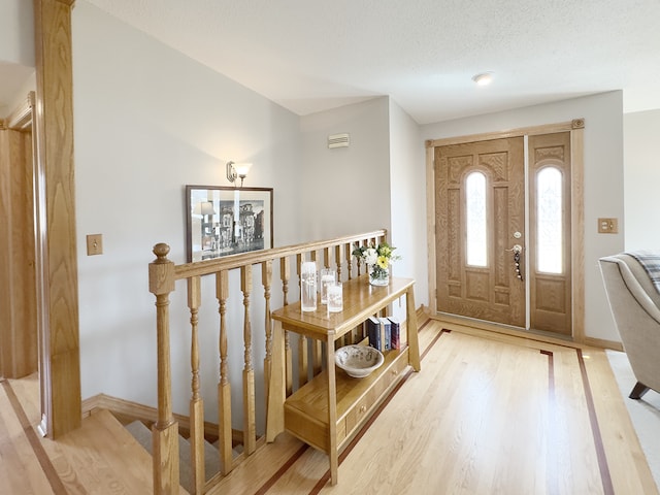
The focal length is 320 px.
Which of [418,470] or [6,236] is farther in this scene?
[6,236]

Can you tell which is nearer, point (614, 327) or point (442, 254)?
point (614, 327)

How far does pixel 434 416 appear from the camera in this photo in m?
1.99

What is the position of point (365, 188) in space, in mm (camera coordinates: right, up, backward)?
(357, 595, -3191)

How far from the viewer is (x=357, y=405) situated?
176cm

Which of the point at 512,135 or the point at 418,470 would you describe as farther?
the point at 512,135

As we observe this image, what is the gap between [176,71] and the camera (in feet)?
8.36

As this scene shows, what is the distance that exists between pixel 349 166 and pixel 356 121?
0.45m

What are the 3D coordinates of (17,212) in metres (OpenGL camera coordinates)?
(-2.36, 0.26, -2.40)

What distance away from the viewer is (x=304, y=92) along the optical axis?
3070 mm

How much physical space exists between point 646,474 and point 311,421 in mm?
1623

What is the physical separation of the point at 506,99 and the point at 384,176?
53.9 inches

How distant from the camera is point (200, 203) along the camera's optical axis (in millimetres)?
2680

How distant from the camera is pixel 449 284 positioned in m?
3.77

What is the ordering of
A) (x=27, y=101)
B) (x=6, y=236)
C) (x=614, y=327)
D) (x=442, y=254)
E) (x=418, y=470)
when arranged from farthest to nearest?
1. (x=442, y=254)
2. (x=614, y=327)
3. (x=6, y=236)
4. (x=27, y=101)
5. (x=418, y=470)

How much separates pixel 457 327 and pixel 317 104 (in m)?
2.83

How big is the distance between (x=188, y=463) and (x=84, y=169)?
2017mm

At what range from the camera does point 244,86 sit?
309 centimetres

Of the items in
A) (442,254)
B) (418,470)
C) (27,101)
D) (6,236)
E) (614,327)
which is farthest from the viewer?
(442,254)

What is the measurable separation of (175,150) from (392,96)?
78.7 inches

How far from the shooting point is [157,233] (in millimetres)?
2414

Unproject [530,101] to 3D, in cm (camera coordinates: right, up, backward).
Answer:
(193, 140, -306)

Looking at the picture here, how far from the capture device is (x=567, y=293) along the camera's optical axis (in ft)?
10.2
